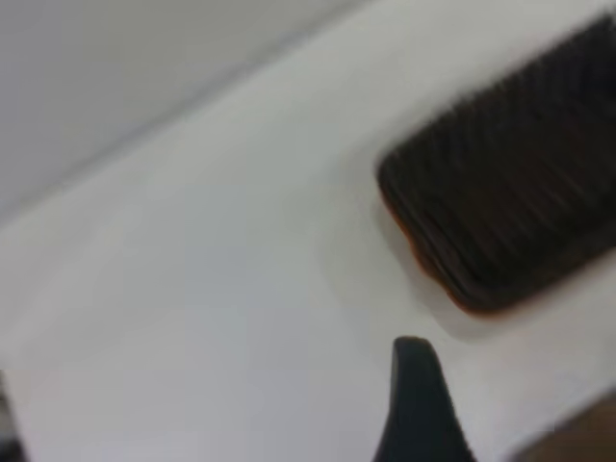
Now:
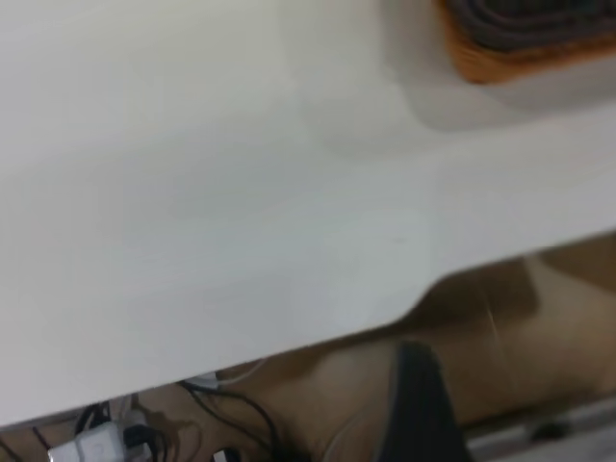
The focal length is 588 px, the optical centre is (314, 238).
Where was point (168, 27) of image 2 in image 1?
[259, 337]
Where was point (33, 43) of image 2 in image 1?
[173, 383]
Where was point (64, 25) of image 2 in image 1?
[189, 362]
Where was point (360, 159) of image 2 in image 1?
hidden
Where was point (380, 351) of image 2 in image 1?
out of view
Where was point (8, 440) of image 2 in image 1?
out of view
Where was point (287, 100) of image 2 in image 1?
[358, 363]
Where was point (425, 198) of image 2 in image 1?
[487, 407]
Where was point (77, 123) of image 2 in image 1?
[220, 433]
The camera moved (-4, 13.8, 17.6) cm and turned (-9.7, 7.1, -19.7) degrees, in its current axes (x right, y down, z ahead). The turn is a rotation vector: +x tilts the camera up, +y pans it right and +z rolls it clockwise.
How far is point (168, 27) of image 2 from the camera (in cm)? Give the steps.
In image 1: (259, 337)
Lens distortion: small
Without the rotation = (259, 337) rotated by (9.7, -7.1, 19.7) degrees = (173, 202)
Disparity in y = 202 - 27 = 175 px
Pixels from centre = 202 - 238 = -36 px
Depth = (focal length * move down - pixels from centre * move ahead) / disparity = (588 * 13.8 - (-36) * 17.6) / 175 = (8114.4 - (-633.6)) / 175 = 8748 / 175 = 50.0 cm
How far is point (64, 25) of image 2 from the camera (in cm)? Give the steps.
In image 1: (189, 362)
Lens distortion: small
Without the rotation = (189, 362) rotated by (9.7, -7.1, 19.7) degrees = (95, 202)
Disparity in y = 202 - 25 = 177 px
Pixels from centre = 202 - 238 = -36 px
Depth = (focal length * move down - pixels from centre * move ahead) / disparity = (588 * 13.8 - (-36) * 17.6) / 177 = (8114.4 - (-633.6)) / 177 = 8748 / 177 = 49.4 cm
